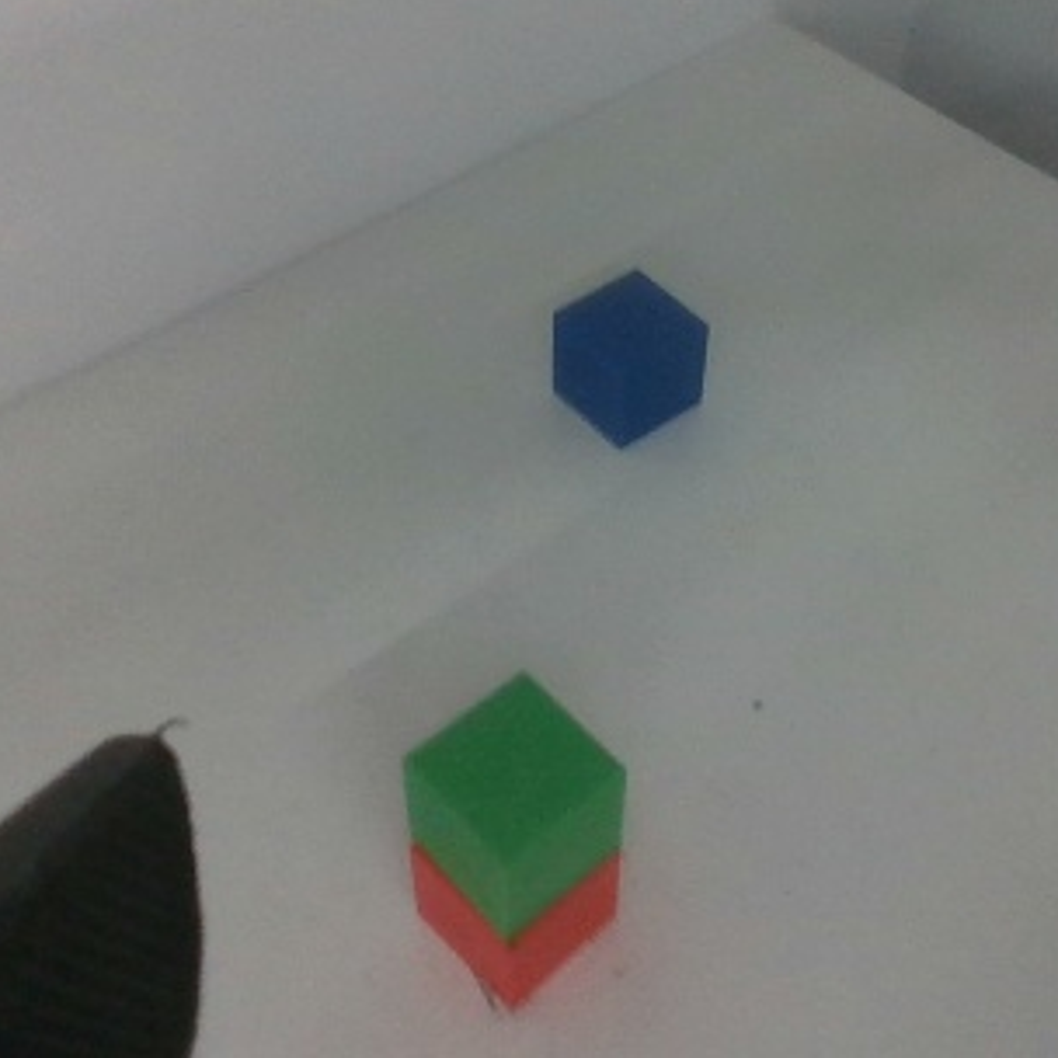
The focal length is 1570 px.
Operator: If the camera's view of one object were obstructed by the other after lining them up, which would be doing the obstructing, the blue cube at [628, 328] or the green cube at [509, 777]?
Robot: The green cube
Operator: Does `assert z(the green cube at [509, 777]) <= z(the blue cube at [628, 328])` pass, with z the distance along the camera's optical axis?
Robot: Yes
